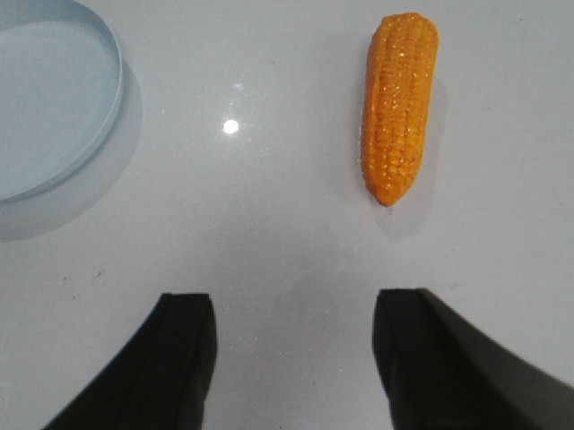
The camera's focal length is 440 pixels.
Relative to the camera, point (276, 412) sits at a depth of 0.26m.
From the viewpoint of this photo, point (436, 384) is 0.08m away.
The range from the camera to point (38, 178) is 0.33m.
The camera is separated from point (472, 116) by 0.32m.
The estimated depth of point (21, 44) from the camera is 0.37m.
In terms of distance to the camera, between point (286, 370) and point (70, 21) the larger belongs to point (70, 21).
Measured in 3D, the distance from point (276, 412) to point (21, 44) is 0.35m.
